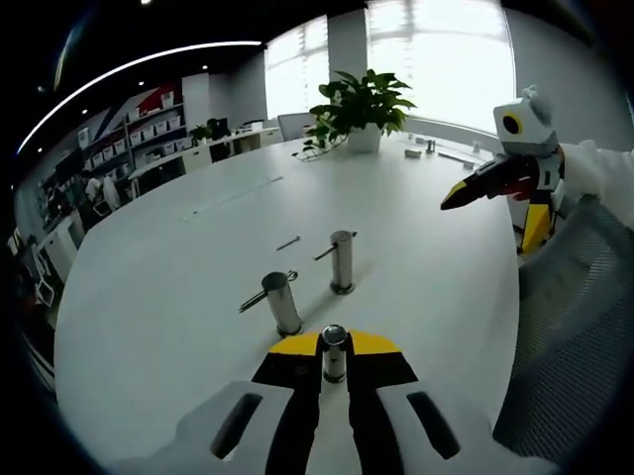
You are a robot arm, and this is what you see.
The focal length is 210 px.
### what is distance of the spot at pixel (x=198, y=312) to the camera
0.191 m, roughly.

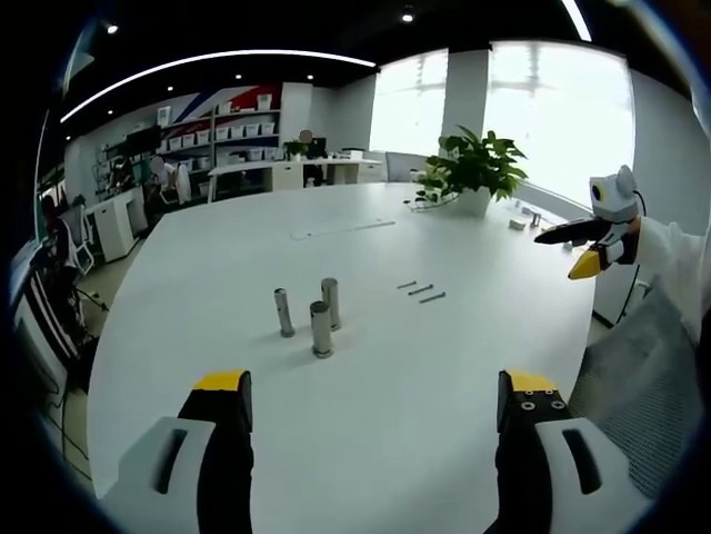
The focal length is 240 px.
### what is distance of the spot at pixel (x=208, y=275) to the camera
0.356 m, roughly.

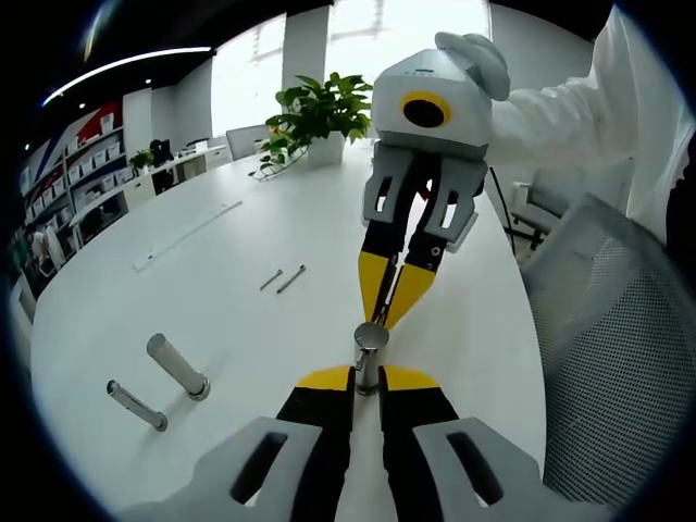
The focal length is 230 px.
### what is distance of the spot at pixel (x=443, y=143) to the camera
0.122 m, roughly.

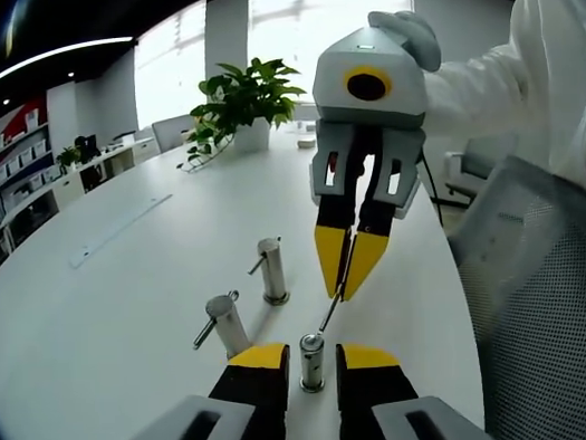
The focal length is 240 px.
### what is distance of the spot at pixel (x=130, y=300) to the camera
0.223 m, roughly.

